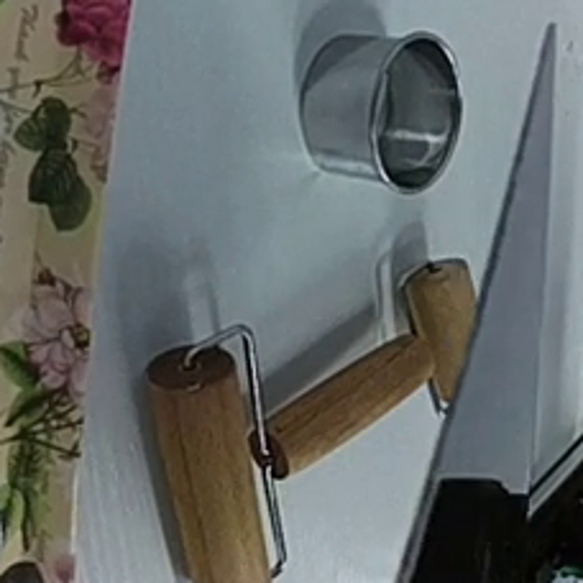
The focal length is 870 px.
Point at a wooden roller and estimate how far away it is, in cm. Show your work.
Pixel: (200, 412)
Edge pixels: (169, 490), (255, 474)
Span in the image = sqrt((255 - 169)**2 + (490 - 474)**2) = 87 px
Real span ~ 2.9 cm
Distance from the camera = focal length * real span / span in the image = 870 * 2.9 / 87 = 29.0 cm
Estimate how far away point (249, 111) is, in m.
0.30
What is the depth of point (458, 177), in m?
0.42
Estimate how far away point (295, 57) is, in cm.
31.6
